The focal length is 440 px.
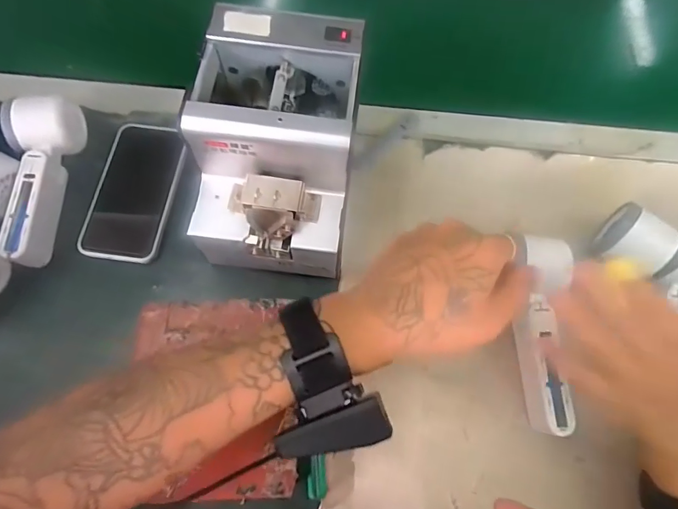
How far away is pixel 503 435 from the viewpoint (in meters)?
0.37

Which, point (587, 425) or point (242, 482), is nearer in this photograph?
point (242, 482)

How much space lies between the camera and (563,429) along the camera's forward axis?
34.1cm

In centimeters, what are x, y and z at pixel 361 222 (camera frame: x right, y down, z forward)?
(2.4, -3.3, 43.7)

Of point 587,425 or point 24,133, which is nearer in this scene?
point 587,425

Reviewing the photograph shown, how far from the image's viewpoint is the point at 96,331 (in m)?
0.43

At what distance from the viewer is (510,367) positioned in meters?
0.39

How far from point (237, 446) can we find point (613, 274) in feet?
0.96

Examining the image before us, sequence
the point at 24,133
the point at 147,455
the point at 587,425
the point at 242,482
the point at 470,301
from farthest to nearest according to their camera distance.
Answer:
the point at 24,133 → the point at 587,425 → the point at 242,482 → the point at 470,301 → the point at 147,455

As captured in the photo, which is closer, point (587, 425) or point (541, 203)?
point (587, 425)

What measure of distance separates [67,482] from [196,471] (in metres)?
0.11

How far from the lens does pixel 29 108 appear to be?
1.327 feet

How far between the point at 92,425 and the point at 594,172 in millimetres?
478

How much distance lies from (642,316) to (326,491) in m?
0.26

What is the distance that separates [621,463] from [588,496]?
0.120 ft

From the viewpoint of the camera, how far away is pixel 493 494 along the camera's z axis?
13.88 inches

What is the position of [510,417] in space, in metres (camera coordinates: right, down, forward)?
(0.146, 0.137, 0.375)

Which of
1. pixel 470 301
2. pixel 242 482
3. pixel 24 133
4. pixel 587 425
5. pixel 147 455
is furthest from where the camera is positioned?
pixel 24 133

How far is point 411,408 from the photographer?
0.38m

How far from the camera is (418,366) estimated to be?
15.18 inches

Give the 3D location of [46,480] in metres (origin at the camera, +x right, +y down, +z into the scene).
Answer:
(-0.143, 0.110, 0.222)

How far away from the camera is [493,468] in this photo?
36.1 cm

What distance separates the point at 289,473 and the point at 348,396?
9.8 cm
